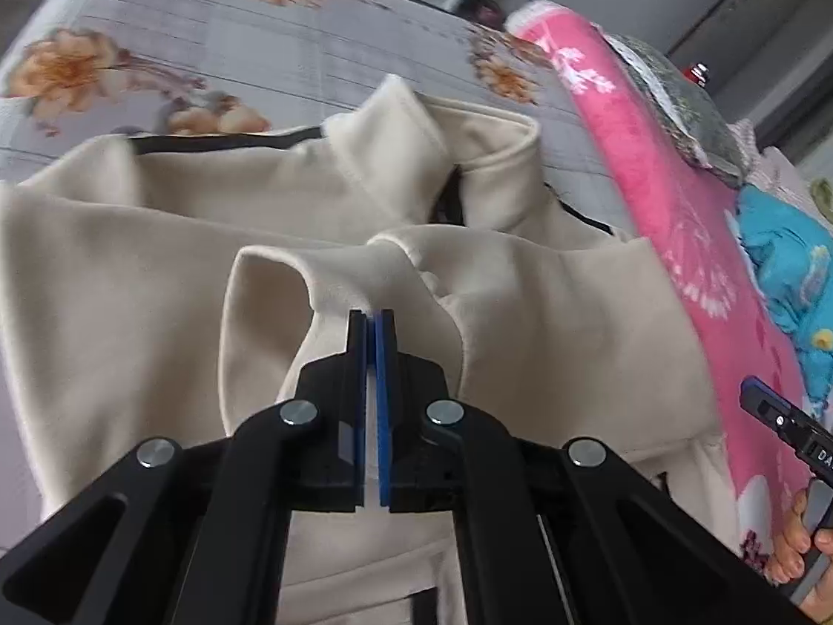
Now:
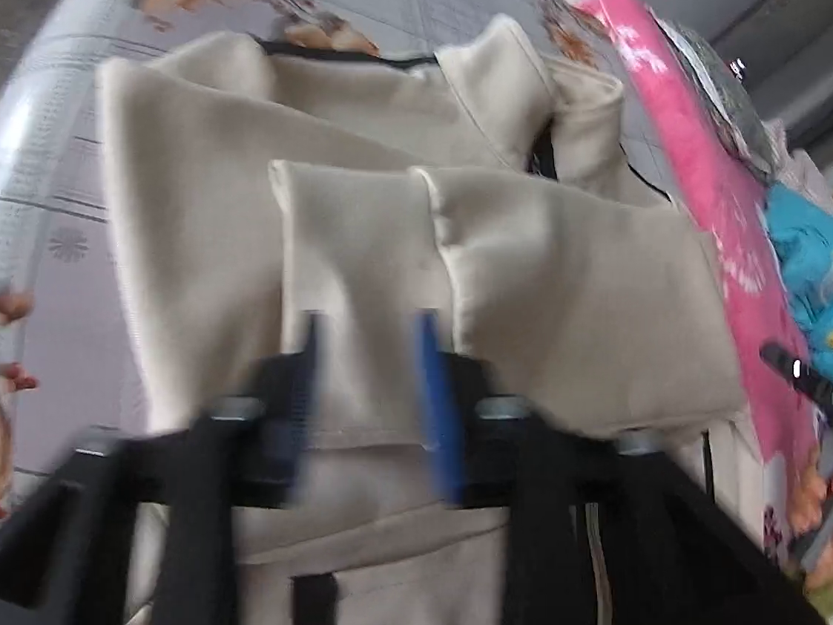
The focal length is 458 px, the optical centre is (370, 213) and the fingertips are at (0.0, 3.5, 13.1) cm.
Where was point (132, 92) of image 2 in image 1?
[9, 214]
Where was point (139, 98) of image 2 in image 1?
[15, 219]
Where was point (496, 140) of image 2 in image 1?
[390, 208]
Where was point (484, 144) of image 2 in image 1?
[376, 214]
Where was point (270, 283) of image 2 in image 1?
[136, 383]
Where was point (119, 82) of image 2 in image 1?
out of view
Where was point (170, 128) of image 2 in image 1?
[43, 245]
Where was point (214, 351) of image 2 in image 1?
[84, 447]
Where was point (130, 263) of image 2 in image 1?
[16, 371]
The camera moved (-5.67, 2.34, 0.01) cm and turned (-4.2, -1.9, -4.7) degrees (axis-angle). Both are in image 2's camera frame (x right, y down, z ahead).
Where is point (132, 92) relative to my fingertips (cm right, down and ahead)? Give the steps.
Match in image 1: (9, 214)
Lens distortion: too large to triangulate
Depth ≈ 15.5 cm
Right of the camera ≈ -9.2 cm
Down from the camera ≈ -4.6 cm
From the fingertips = (right, down, depth) − fingertips = (-9.2, -4.6, 15.5) − (0.0, 3.5, 13.1) = (-9.2, -8.1, 2.4) cm
Between the fingers? no
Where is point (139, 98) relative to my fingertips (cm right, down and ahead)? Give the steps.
Match in image 1: (15, 219)
Lens distortion: too large to triangulate
Depth ≈ 15.6 cm
Right of the camera ≈ -8.9 cm
Down from the camera ≈ -4.4 cm
From the fingertips = (right, down, depth) − fingertips = (-8.9, -4.4, 15.6) − (0.0, 3.5, 13.1) = (-8.9, -7.9, 2.5) cm
Between the fingers? no
